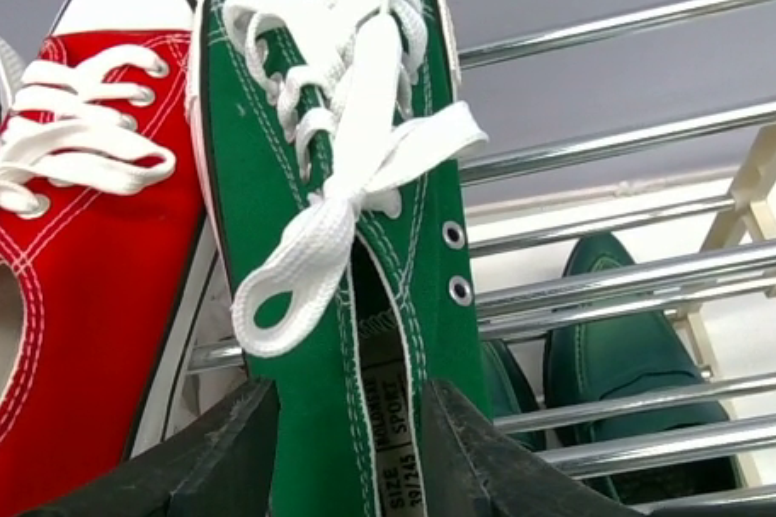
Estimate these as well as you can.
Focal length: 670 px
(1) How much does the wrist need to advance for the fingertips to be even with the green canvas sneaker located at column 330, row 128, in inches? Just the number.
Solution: 2.2
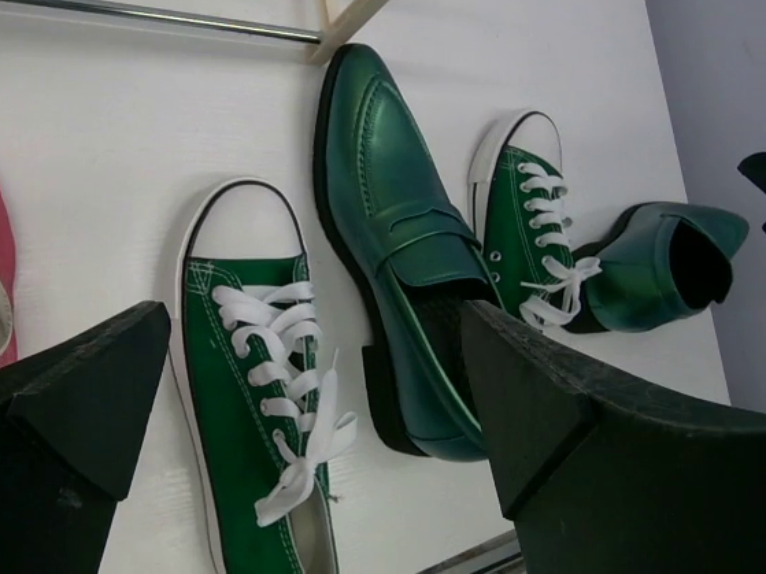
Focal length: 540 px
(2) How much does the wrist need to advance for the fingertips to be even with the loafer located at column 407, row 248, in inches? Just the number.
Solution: 5.1
